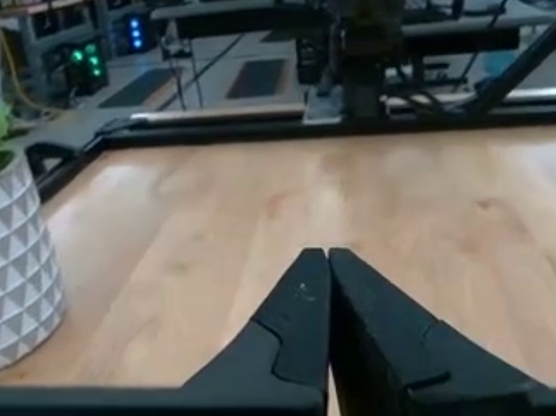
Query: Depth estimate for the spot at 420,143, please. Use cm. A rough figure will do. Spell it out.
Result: Sixty-eight centimetres
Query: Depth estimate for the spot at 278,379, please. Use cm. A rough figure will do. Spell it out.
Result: Six centimetres
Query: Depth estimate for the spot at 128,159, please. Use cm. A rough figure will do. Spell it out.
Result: Seventy-four centimetres
